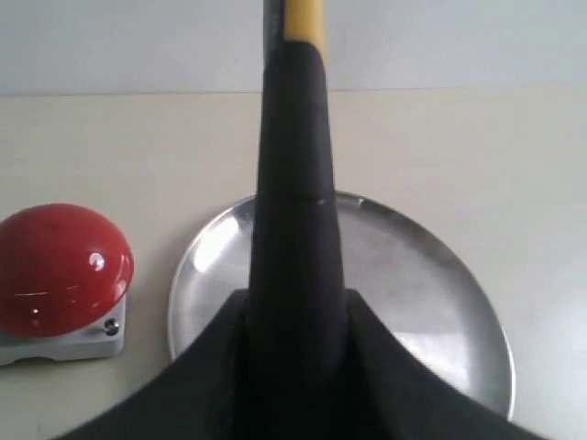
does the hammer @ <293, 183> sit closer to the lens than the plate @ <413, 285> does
yes

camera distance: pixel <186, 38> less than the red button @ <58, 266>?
no

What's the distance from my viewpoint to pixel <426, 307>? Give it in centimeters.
about 38.5 centimeters

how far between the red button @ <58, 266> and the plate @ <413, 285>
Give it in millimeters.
about 281 millimeters

